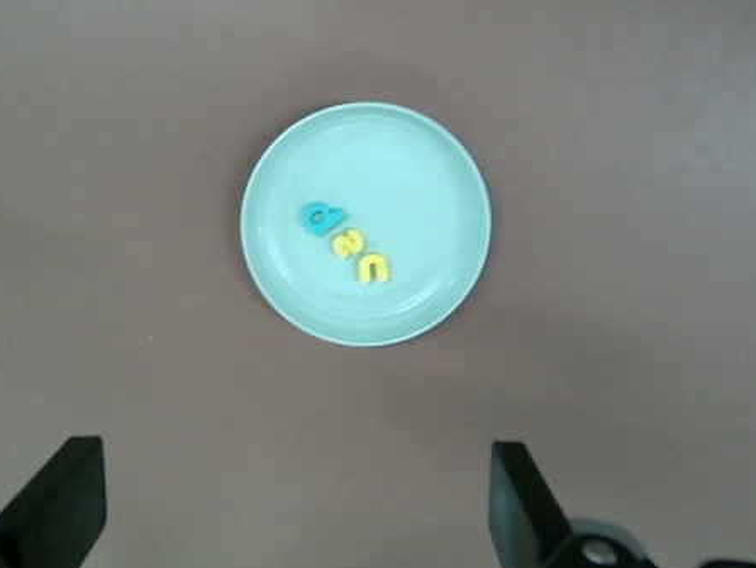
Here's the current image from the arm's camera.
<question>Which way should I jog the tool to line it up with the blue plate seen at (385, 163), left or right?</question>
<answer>right</answer>
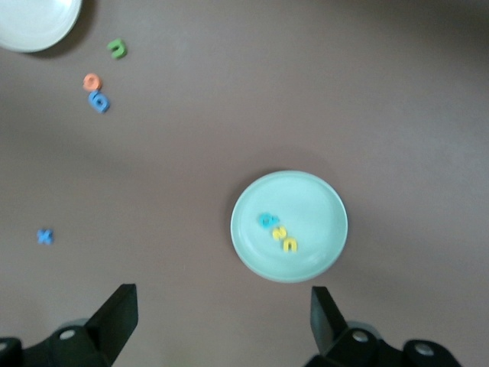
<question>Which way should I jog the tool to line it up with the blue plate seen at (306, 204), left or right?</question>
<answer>right</answer>
